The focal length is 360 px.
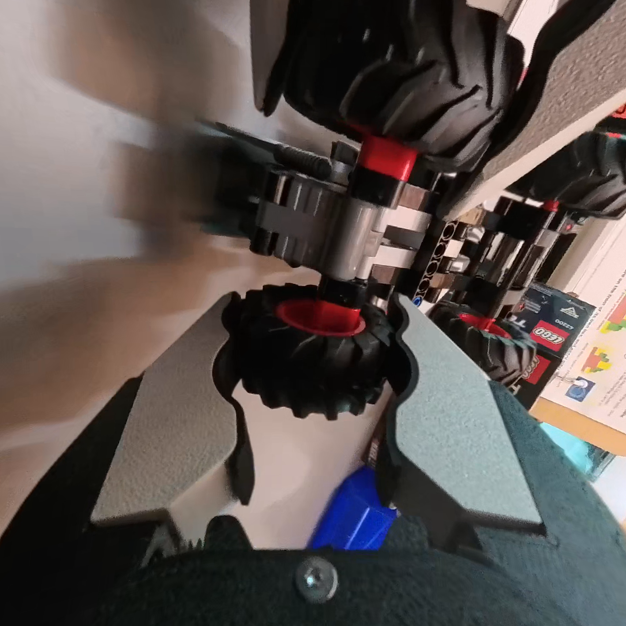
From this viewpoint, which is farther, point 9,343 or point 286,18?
point 9,343

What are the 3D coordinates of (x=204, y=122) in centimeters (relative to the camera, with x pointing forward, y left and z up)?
(13.7, 4.0, 7.0)

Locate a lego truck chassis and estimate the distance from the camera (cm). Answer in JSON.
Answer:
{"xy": [346, 224], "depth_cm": 10.0}

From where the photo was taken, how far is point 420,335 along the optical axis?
0.349 feet

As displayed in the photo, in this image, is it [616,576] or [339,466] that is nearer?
[616,576]

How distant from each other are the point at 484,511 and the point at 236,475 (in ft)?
0.153

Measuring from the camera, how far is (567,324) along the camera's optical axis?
372 mm

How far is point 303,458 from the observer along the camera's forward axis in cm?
35.6

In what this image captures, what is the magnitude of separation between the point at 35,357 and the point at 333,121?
0.425 ft

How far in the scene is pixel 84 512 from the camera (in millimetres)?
60

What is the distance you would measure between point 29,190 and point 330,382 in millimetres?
105

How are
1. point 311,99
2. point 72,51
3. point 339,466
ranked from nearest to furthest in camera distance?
point 311,99 < point 72,51 < point 339,466

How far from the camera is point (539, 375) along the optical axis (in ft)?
1.179

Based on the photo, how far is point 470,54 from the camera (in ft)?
0.239

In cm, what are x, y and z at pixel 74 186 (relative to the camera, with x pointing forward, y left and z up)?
(11.6, 7.5, 4.0)

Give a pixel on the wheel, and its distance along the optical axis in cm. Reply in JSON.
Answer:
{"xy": [314, 361], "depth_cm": 9.9}

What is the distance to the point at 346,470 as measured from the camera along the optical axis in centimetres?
49.4

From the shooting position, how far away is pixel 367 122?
79mm

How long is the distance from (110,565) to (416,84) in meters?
0.099
